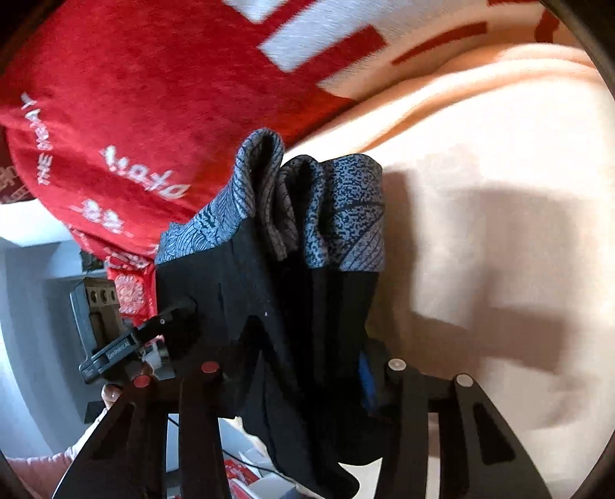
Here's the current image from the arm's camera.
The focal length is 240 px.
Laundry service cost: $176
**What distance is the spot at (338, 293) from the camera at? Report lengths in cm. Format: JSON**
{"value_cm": 9.0}

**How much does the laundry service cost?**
$176

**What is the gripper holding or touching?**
A dark piece of clothing

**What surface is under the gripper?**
It is over a light peach fabric surface, with a red patterned cloth beside it.

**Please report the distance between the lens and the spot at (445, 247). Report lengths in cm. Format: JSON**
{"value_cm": 10.8}

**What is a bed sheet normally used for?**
It is used to cover a mattress for sleeping.

